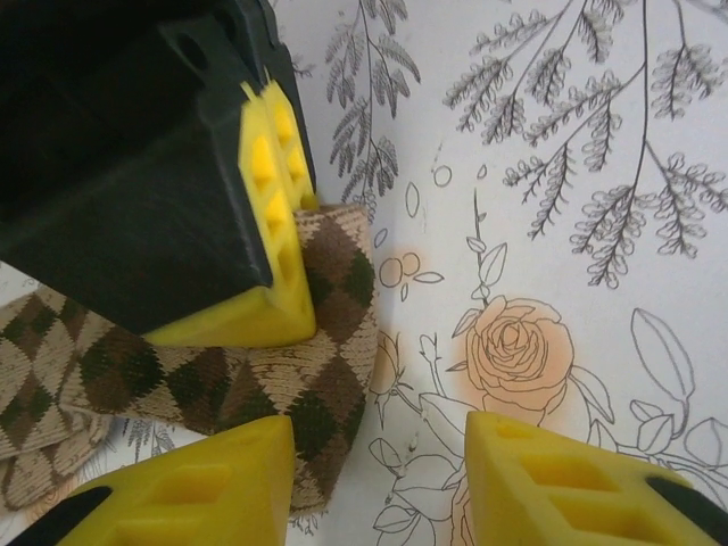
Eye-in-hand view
**Question:** Estimate the distance from the camera to the sock at x=216, y=381.
**Answer:** 14.0 centimeters

**Question:** camera to pixel x=265, y=59 longer than camera to pixel x=361, y=300? Yes or no?
**Answer:** No

**Question:** depth of pixel x=72, y=176
**Answer:** 7.8 centimeters

**Question:** I need the actual distance from pixel x=398, y=347 to pixel x=265, y=59, not the on-screen one.
**Answer:** 7.9 centimeters

**Question:** Farther one, pixel x=271, y=94 or pixel x=391, y=437?
**Answer:** Pixel x=391, y=437

